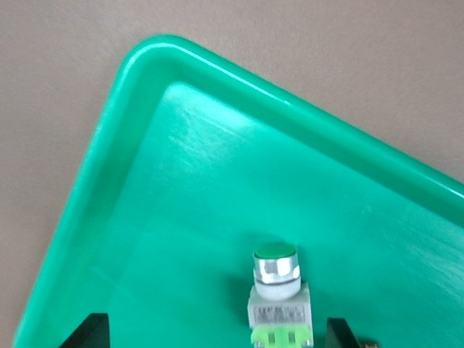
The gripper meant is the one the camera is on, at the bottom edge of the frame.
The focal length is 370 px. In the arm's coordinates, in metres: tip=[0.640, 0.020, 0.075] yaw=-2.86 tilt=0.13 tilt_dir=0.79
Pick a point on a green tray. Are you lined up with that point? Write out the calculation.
Green tray: at (210, 164)
Spot straight below the gripper: (240, 273)
Offset right in the image ~ -0.017 m
Offset up in the image ~ 0.074 m
Image right, in the arm's axes = (cos(yaw), sin(yaw)) = (cos(-2.86), sin(-2.86)) = (-0.961, -0.278)
Image up, in the arm's axes = (-sin(yaw), cos(yaw)) = (0.278, -0.961)
Move = offset right * image right + offset up * image up = -0.017 * (-0.961, -0.278) + 0.074 * (0.278, -0.961) = (0.037, -0.066) m
Goal = tip + move = (0.640, 0.020) + (0.037, -0.066) = (0.677, -0.046) m
Distance to move = sqrt(0.037**2 + (-0.066)**2) = 0.076 m
Lined up (within 0.02 m)? 0.076 >= 0.02, so no
